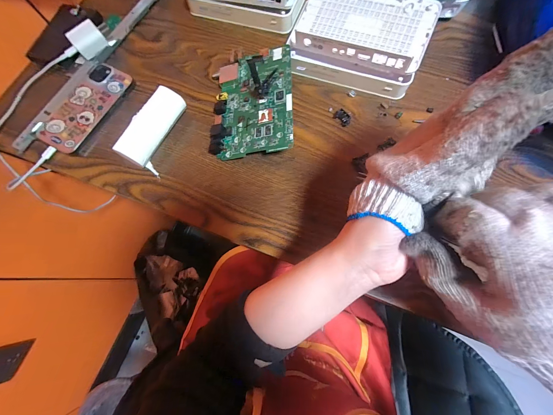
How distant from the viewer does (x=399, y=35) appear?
0.319 meters

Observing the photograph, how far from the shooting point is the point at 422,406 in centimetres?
45.1

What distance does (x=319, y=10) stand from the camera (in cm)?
34.3

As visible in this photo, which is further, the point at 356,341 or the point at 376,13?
the point at 356,341

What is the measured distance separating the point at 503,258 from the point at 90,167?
420 mm

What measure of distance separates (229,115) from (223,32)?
165 millimetres

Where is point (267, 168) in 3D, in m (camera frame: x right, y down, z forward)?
(-0.012, -0.051, 0.309)

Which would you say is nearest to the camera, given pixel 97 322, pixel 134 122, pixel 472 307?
pixel 472 307

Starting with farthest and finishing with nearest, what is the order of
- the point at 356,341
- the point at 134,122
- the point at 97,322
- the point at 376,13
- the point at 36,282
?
the point at 97,322 > the point at 36,282 > the point at 356,341 > the point at 376,13 > the point at 134,122

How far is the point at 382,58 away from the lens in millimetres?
313

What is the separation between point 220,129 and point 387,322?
52.9 centimetres

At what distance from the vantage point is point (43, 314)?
0.580 metres

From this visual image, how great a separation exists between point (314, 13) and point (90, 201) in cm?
59.8

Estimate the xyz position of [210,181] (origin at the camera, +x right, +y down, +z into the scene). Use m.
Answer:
(-0.086, -0.034, 0.308)

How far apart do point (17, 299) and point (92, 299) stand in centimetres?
25.5

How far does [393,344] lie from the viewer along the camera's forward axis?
20.16 inches

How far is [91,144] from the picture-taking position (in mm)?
328

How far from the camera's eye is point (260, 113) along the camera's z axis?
30.9 centimetres

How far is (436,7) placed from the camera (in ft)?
1.031

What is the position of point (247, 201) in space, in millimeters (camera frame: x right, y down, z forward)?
(-36, -8, 297)

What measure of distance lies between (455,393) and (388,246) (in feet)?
1.489

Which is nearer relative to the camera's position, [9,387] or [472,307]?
[472,307]

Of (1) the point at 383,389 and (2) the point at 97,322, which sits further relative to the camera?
(2) the point at 97,322
